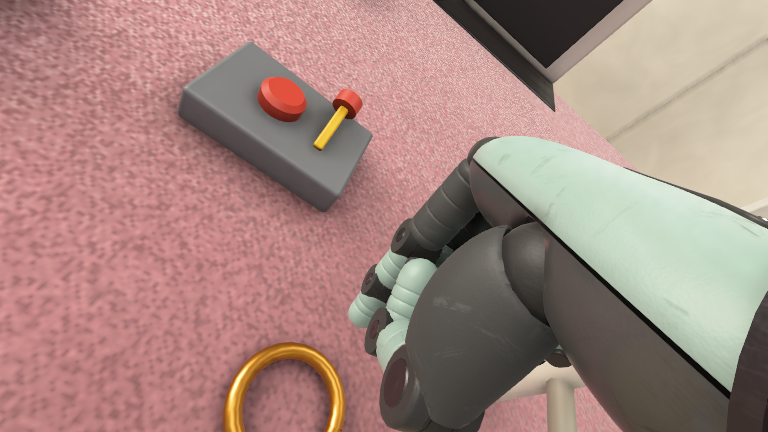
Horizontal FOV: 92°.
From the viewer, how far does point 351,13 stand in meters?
0.487

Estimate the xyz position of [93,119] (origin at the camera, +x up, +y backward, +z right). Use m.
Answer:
(0.061, -0.234, -0.184)

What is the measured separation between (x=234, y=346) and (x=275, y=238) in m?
0.078

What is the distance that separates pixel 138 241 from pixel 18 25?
166mm

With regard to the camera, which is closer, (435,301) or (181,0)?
(435,301)

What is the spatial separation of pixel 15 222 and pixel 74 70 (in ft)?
0.375

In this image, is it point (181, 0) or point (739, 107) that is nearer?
point (181, 0)

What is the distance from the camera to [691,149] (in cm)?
245.6

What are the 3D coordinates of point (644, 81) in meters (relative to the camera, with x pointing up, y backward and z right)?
(1.031, -2.842, 1.997)

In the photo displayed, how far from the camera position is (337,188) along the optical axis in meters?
0.280

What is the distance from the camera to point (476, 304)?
7.5cm

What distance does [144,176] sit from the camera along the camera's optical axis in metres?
0.235

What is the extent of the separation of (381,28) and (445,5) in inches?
10.17

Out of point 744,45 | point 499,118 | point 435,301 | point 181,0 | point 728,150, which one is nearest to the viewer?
point 435,301

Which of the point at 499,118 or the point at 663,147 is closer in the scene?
the point at 499,118

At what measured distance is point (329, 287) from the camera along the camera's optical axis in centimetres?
27.0

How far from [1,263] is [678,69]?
3639 mm

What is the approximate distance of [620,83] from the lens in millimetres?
2896

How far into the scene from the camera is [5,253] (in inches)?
7.08

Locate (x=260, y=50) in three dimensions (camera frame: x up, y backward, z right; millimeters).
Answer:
(137, -308, -103)

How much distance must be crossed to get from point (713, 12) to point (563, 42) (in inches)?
105.01

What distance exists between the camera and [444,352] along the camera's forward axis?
80mm

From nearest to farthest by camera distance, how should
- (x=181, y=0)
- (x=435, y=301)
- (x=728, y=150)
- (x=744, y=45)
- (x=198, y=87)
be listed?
1. (x=435, y=301)
2. (x=198, y=87)
3. (x=181, y=0)
4. (x=728, y=150)
5. (x=744, y=45)
